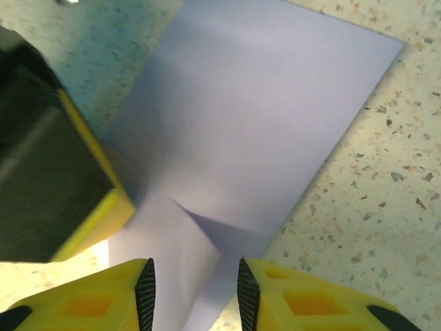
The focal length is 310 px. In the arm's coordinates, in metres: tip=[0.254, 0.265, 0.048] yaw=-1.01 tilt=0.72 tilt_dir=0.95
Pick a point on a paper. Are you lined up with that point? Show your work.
Paper: pixel (253, 101)
Where the gripper would land if it went straight down: (226, 258)
Error right in the image ≈ 0.015 m
Error up in the image ≈ 0.067 m
Image right, in the arm's axes = (cos(yaw), sin(yaw)) = (cos(-1.01), sin(-1.01)) = (0.532, -0.847)
Image up, in the arm's axes = (-sin(yaw), cos(yaw)) = (0.847, 0.532)
Move = error right × image right + error up × image up = 0.015 × (0.532, -0.847) + 0.067 × (0.847, 0.532) = (0.065, 0.023) m
Goal = tip + move = (0.254, 0.265) + (0.065, 0.023) = (0.319, 0.288) m
Distance to move = √(0.065² + 0.023²) = 0.069 m
Lined up (within 0.02 m)? 0.069 ≥ 0.02, so no
